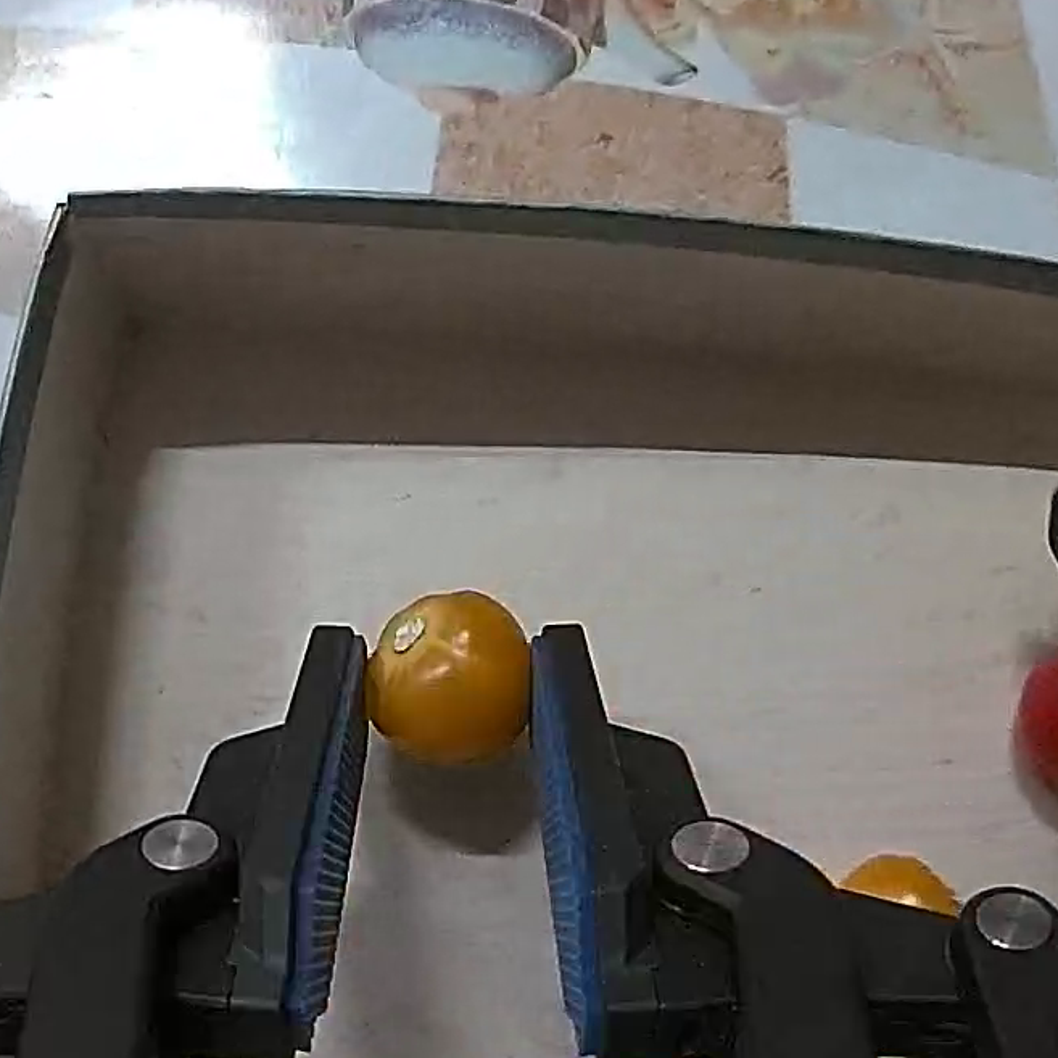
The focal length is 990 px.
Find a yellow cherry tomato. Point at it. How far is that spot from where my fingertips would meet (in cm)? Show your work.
Where the fingertips would meet: pixel (447, 657), depth ≈ 13.1 cm
Yellow cherry tomato: pixel (453, 654), depth ≈ 11.8 cm
Ahead = object depth − fingertip depth = 11.8 − 13.1 = -1.3 cm
Right of the fingertips ≈ 0.1 cm
Down from the fingertips ≈ -0.4 cm
Total distance = √(ahead² + right² + down²) = √((-1.3)² + 0.1² + (-0.4)²) = 1.4 cm
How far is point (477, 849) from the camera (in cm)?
13.0
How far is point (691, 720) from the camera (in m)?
0.138
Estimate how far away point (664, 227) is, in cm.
13.5
